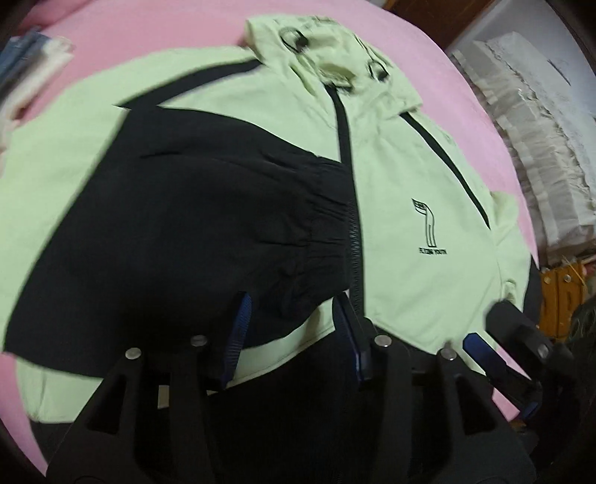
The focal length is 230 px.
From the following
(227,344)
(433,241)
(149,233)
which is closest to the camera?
(227,344)

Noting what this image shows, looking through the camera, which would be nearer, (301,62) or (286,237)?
(286,237)

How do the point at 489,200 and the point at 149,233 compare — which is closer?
the point at 149,233

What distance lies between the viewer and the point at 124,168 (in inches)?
4.41

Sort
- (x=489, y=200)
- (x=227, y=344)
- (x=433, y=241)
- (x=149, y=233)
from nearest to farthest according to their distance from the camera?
(x=227, y=344) < (x=149, y=233) < (x=433, y=241) < (x=489, y=200)

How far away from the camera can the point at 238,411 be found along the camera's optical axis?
0.306ft

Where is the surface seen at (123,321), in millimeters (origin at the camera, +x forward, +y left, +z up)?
(87, 87, -41)

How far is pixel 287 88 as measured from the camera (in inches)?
6.26

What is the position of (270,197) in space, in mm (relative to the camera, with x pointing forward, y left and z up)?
(131, 14, 25)

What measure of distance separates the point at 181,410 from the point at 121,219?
0.109 m

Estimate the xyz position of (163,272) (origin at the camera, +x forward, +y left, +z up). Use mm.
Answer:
(104, 68, -17)

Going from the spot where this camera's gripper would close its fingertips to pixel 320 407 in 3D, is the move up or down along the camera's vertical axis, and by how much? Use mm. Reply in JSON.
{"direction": "down", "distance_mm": 58}

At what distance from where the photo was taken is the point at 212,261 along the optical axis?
115 mm

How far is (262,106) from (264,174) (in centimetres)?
5.9

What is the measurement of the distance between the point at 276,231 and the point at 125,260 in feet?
0.284

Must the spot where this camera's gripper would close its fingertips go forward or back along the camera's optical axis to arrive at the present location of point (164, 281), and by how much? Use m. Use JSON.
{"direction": "back", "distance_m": 0.028}

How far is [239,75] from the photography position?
0.149 metres

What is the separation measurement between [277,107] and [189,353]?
163 mm

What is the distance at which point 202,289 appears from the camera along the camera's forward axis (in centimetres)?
10.8

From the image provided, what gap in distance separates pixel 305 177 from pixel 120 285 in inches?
4.99

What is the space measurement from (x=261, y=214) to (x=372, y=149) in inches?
4.31

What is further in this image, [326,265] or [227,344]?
[326,265]

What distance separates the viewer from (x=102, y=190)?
102 mm

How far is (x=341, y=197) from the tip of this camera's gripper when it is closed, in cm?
7.1

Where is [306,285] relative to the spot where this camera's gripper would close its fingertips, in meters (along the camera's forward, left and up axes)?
(-0.008, -0.006, 0.011)

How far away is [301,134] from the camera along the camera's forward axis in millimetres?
149

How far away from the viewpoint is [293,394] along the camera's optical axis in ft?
0.341
